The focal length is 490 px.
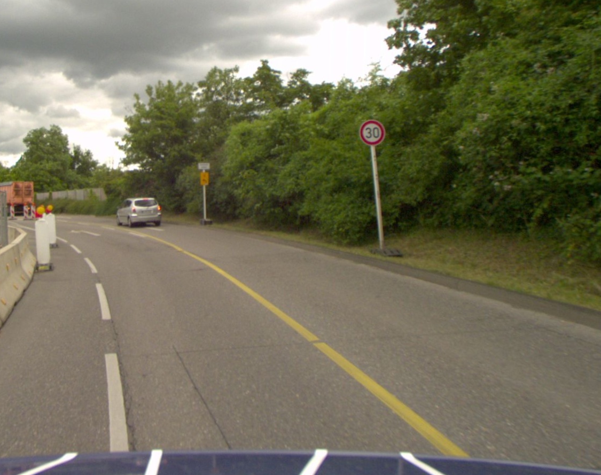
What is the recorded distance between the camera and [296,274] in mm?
10491

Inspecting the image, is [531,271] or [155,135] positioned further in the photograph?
[155,135]

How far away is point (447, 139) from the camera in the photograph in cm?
1176

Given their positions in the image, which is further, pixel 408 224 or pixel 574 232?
pixel 408 224

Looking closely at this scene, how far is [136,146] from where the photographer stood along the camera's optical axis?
3094 cm

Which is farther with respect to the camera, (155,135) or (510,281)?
(155,135)

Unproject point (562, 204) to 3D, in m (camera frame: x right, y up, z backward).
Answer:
(3.77, 0.54, -8.98)

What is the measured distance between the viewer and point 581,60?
874 cm

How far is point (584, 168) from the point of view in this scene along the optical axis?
974 cm

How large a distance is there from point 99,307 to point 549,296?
6.85m

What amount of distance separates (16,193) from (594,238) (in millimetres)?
51021

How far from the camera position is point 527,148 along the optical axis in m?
8.98

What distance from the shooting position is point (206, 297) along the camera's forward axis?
823 cm

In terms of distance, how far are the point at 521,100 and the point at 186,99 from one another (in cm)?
3175

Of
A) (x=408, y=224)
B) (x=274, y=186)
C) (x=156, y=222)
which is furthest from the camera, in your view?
(x=156, y=222)

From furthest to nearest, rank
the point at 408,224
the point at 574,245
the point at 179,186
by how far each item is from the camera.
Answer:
1. the point at 179,186
2. the point at 408,224
3. the point at 574,245

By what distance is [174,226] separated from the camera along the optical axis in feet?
83.5

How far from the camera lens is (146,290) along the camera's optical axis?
8810 millimetres

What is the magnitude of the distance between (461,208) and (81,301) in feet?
26.5

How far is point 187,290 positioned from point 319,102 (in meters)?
21.2

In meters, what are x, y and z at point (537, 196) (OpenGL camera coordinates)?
(3.46, 0.68, -9.00)

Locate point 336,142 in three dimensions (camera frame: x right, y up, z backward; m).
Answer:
(1.03, 3.37, -18.15)

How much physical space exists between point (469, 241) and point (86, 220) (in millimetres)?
29389
